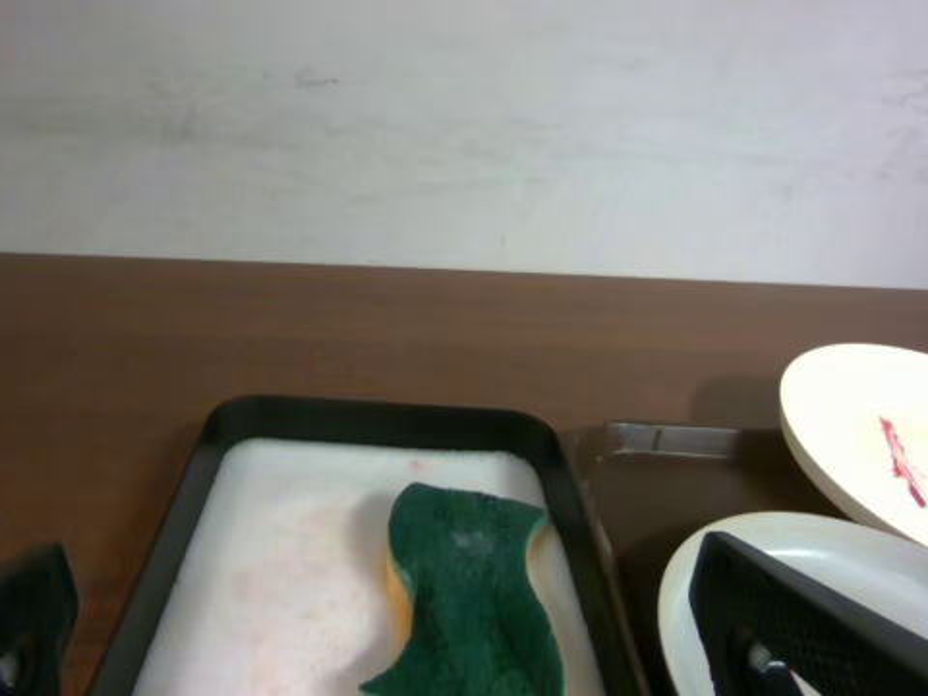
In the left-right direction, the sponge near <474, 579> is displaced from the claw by thirty-seven millimetres right.
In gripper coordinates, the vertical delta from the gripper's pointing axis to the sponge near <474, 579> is one hundred thirty-one millimetres down.
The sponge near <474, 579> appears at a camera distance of two hundred sixty-five millimetres.
